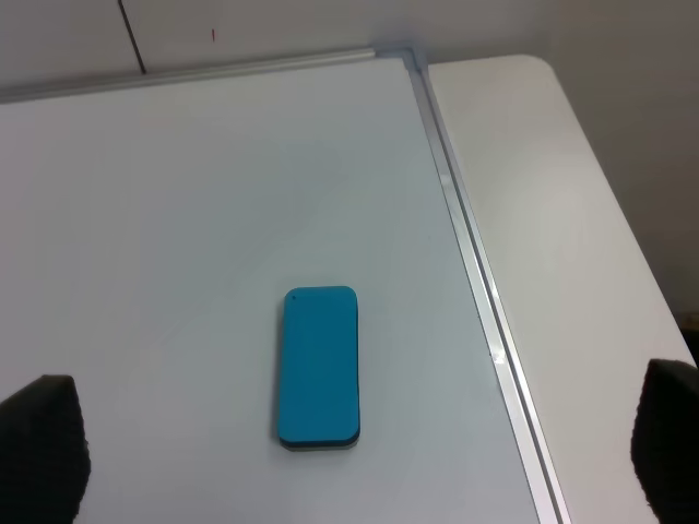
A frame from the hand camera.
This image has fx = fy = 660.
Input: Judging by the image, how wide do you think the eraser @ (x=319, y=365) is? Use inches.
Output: 2.1 in
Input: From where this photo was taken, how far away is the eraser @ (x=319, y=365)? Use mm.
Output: 439 mm
